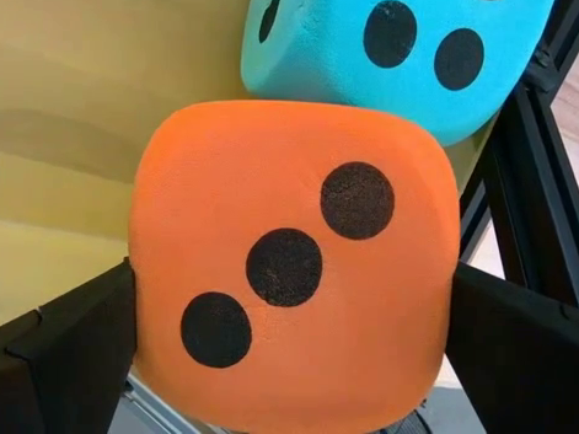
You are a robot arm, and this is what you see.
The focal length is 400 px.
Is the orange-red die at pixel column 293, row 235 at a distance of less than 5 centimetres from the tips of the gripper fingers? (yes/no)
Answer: Yes.
